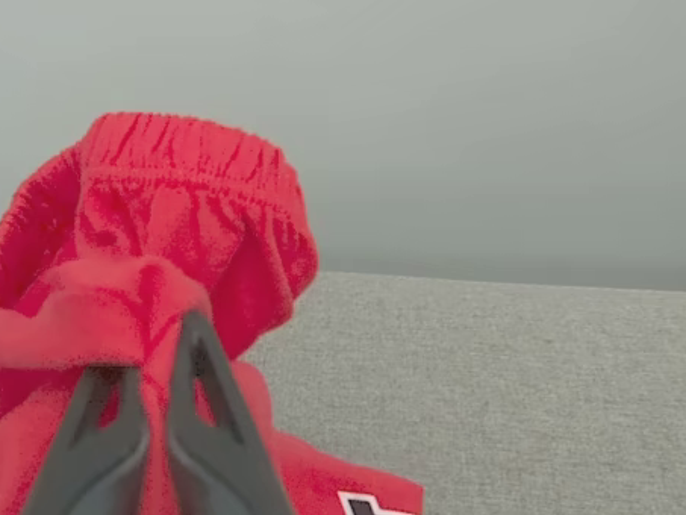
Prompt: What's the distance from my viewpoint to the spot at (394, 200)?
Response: around 70.0 cm

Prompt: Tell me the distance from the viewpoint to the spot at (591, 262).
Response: around 75.4 cm

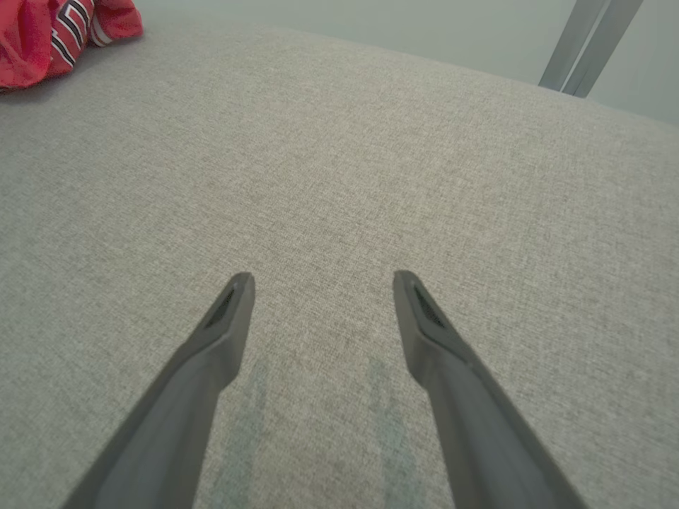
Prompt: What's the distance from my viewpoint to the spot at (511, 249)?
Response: around 18.1 cm

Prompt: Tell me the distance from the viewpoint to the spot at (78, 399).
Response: around 13.4 cm

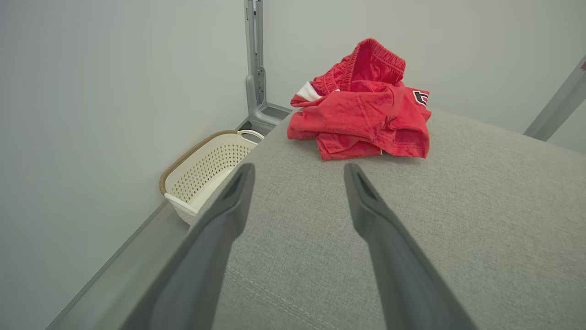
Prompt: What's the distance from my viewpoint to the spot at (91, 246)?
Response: around 42.1 cm

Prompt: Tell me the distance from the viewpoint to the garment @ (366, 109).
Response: around 28.5 cm

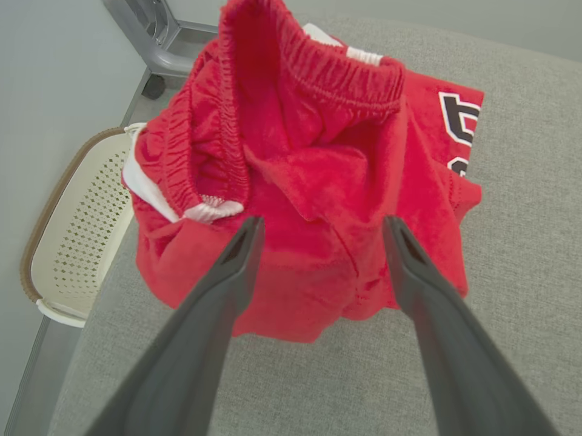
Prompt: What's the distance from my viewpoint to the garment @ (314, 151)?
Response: around 13.0 cm

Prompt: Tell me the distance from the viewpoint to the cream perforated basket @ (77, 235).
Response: around 51.5 cm

